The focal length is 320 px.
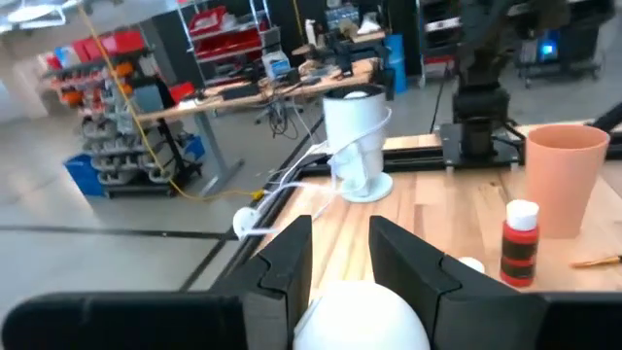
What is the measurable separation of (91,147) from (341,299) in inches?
139.36

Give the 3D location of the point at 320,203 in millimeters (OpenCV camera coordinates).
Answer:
(12, 49, 596)

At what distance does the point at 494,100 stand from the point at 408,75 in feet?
12.87

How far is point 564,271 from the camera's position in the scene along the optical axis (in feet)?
1.16

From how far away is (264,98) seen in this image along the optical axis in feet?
6.67

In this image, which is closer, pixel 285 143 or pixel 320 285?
pixel 320 285

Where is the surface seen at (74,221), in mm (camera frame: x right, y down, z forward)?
(-2195, 397, 2856)

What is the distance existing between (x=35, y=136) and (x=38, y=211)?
7.219 feet

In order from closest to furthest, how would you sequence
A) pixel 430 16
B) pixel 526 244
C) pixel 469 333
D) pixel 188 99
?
1. pixel 469 333
2. pixel 526 244
3. pixel 430 16
4. pixel 188 99

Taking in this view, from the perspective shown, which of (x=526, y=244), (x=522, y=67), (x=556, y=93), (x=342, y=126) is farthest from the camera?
(x=522, y=67)

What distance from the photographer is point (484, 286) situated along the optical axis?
0.195 feet

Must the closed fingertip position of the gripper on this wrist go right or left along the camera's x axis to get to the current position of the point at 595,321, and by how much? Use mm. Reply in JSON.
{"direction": "right", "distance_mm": 21}

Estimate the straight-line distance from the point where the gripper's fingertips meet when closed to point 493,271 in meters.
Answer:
0.35

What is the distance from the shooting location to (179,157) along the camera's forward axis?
9.571ft

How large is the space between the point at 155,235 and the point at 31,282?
0.83 m

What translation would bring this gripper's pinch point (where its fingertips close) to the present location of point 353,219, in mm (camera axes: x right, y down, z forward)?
(57, 51, 422)

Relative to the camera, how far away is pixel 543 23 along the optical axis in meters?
0.32

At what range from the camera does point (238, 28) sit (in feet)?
14.43

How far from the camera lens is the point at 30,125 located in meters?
4.61

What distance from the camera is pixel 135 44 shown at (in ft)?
8.05

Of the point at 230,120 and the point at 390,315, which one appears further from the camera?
the point at 230,120

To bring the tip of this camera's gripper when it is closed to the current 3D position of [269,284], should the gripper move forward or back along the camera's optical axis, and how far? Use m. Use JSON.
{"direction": "back", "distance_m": 0.048}

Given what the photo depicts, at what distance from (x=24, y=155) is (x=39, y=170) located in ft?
1.93

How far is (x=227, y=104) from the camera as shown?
83.82 inches

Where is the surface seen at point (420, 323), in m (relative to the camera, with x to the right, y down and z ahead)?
(0.023, 0.031, 0.068)

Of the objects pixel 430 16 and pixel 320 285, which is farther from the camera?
pixel 320 285

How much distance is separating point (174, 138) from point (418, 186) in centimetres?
279.5
